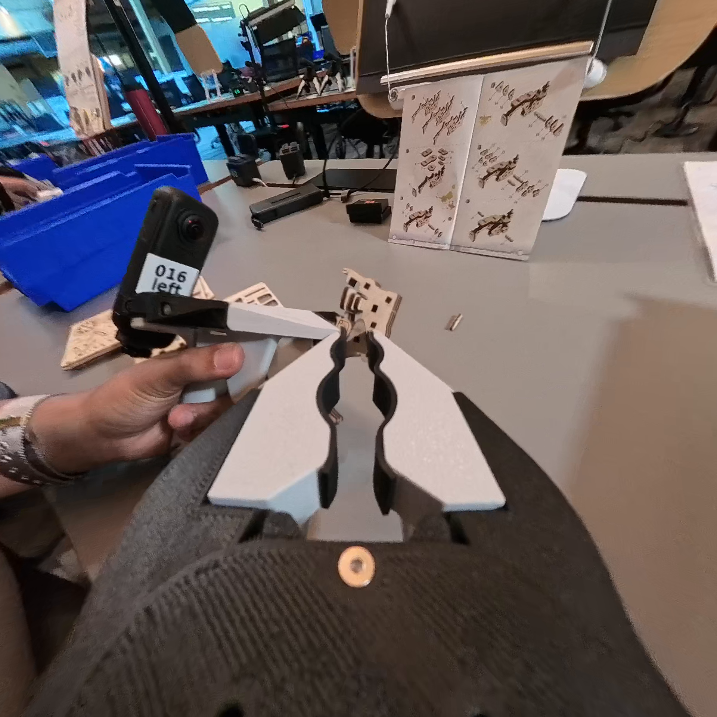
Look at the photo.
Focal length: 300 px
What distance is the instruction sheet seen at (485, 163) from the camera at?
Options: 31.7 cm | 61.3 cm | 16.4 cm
31.7 cm

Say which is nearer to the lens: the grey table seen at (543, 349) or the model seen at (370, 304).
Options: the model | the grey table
the model

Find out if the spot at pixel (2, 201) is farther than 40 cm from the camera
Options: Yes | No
Yes

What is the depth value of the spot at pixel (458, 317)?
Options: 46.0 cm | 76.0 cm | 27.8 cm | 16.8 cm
27.8 cm

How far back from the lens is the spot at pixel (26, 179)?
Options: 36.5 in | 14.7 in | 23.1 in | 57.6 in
36.5 in

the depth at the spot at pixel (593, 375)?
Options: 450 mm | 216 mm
216 mm

